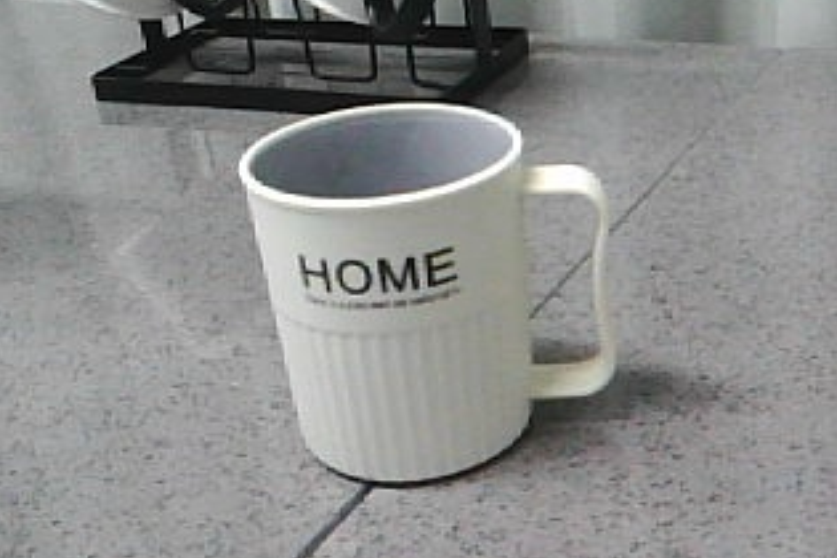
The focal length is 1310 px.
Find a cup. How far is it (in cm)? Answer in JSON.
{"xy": [405, 290], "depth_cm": 36.6}
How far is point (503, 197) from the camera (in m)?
0.371
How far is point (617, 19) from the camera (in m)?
0.807
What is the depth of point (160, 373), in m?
0.470
